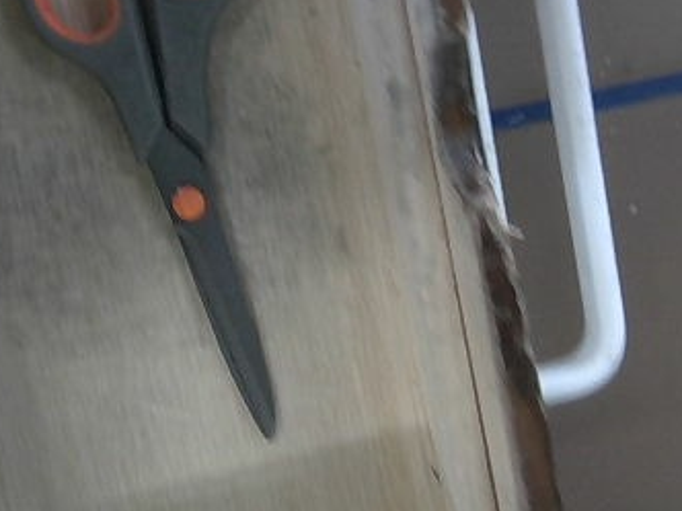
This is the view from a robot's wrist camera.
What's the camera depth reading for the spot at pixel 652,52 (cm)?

41.8

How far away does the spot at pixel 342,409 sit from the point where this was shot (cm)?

30.6

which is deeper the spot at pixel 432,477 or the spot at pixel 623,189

spot at pixel 623,189

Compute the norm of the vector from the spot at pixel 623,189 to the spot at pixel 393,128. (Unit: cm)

19.7

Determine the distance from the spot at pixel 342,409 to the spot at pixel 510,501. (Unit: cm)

6.6

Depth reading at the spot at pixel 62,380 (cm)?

29.5

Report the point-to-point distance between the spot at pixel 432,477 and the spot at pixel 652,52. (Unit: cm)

21.8

